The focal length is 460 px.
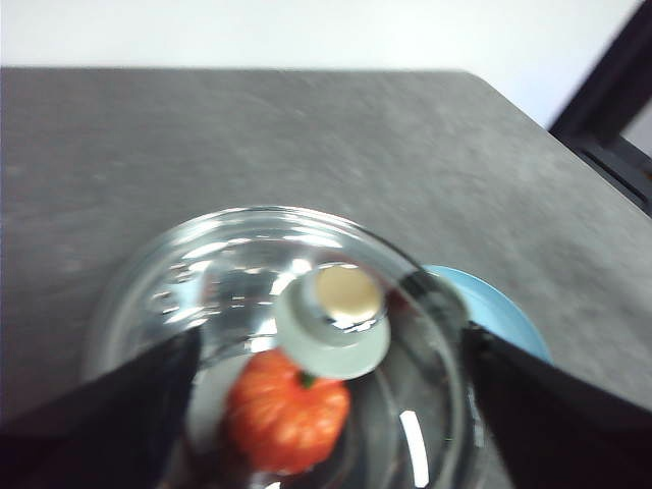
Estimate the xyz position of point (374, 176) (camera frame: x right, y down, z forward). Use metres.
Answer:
(0.060, -0.101, 0.684)

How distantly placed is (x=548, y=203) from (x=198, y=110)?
1.922ft

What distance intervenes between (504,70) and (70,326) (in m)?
1.080

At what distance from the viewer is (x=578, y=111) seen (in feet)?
4.259

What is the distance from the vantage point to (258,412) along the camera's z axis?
271 mm

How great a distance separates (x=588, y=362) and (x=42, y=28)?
0.789 m

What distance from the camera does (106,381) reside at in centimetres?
9.5

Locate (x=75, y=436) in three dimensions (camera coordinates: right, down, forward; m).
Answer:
(-0.043, 0.032, 0.078)

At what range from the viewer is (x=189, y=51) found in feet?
2.325

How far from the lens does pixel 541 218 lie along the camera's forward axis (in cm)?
74.9

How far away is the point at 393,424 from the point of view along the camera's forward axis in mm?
339

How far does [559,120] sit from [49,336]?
139.1 centimetres

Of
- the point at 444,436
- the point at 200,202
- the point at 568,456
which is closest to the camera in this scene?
the point at 568,456

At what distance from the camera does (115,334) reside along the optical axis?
0.848 ft

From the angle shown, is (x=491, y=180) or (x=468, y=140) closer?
(x=491, y=180)

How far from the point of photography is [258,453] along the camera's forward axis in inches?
10.72

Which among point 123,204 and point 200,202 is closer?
point 123,204

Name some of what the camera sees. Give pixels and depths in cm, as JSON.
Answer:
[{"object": "lid knob", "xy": [334, 319], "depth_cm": 23.1}, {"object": "pumpkin", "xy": [285, 410], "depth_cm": 27.2}]
